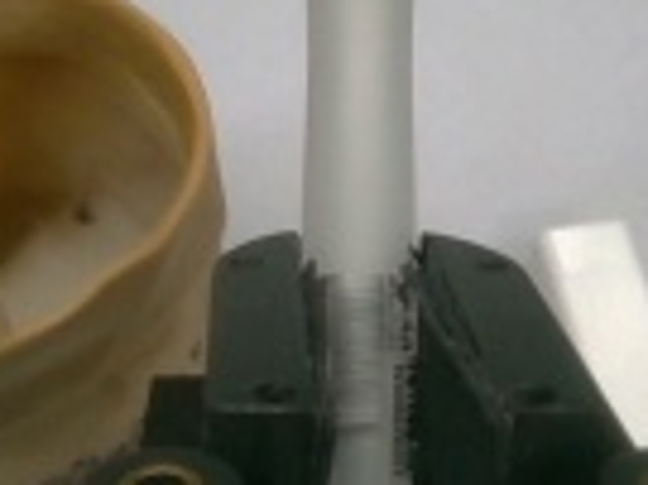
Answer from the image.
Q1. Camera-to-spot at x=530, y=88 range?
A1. Maybe 25.8 centimeters.

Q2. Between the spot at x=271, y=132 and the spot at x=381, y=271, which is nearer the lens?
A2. The nearer one is the spot at x=381, y=271.

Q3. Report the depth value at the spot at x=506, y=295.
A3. It's about 9.0 centimeters away.

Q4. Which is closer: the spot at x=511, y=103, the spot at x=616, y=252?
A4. The spot at x=616, y=252 is nearer.

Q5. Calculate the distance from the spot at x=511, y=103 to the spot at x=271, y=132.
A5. It comes to 5.8 centimeters.

